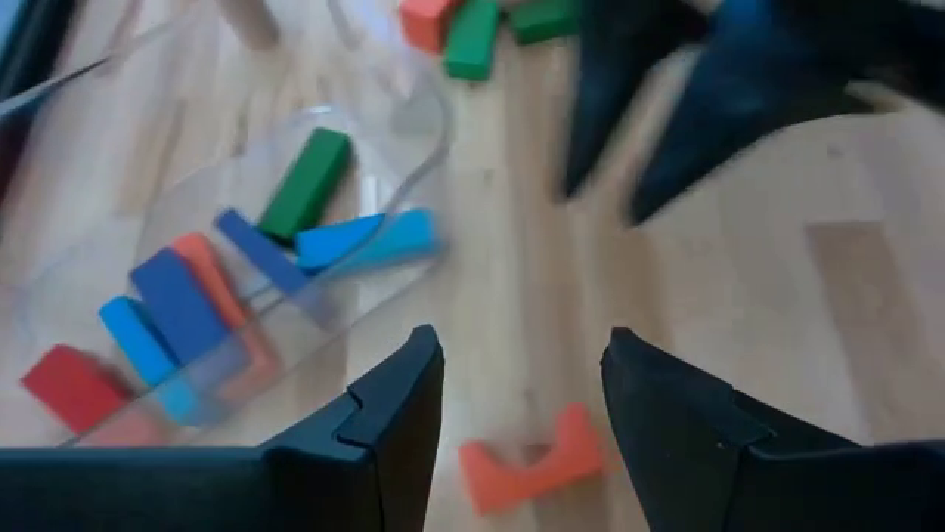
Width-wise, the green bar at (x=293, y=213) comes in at 29 millimetres.
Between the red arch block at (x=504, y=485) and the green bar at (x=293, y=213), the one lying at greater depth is the green bar.
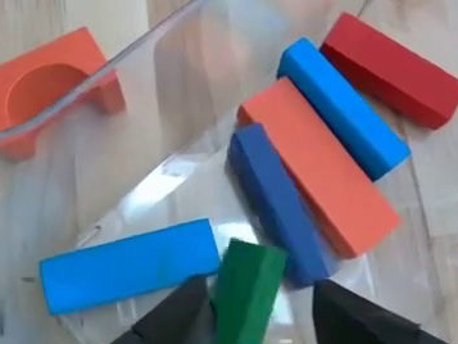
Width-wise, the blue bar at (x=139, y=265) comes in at 25 millimetres.
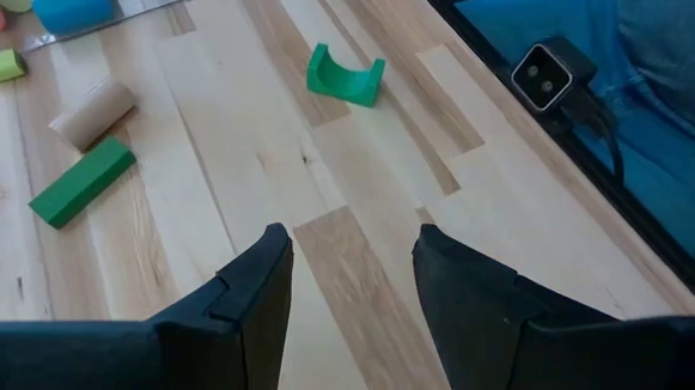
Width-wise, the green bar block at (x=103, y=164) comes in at 28 millimetres.
